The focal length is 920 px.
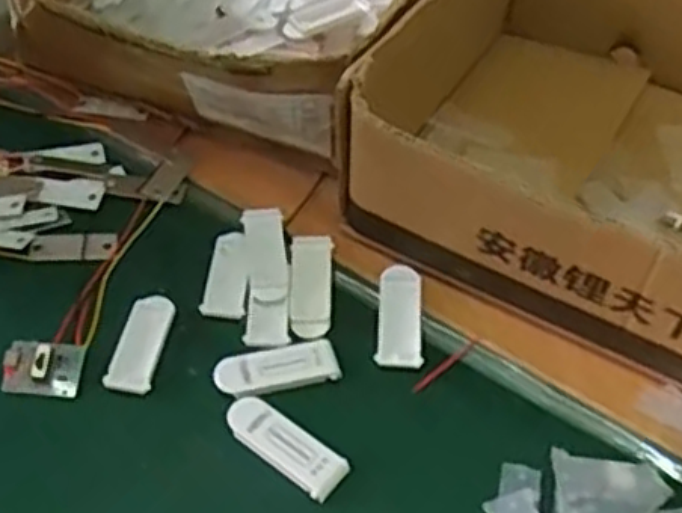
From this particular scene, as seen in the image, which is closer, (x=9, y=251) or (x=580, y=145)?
(x=9, y=251)

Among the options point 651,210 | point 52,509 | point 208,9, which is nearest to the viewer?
point 52,509

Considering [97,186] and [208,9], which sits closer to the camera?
[97,186]

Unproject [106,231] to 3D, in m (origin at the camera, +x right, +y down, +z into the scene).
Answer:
(-0.127, -0.013, 0.490)

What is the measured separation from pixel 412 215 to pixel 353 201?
3.4 centimetres

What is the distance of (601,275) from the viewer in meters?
0.41

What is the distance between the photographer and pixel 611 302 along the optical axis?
1.369 ft

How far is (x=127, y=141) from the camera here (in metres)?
0.53

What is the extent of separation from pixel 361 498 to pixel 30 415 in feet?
0.51

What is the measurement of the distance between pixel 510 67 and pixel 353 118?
178 mm

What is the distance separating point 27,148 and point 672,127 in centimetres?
36.7

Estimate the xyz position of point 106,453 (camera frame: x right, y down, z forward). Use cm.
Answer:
(-10.6, 8.9, 40.7)

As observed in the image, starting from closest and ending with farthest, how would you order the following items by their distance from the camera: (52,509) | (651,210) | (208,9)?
(52,509), (651,210), (208,9)

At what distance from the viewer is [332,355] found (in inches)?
17.47

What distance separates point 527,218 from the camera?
41.0 centimetres

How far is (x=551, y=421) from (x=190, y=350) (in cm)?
16.8

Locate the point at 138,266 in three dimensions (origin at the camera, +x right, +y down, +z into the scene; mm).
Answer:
(-106, 5, 474)

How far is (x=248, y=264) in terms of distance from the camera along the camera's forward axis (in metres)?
0.47

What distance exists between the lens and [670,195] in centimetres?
51.4

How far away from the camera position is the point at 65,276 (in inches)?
18.18

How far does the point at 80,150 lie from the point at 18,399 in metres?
0.17

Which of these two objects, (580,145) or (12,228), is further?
(580,145)

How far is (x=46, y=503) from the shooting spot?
393 millimetres
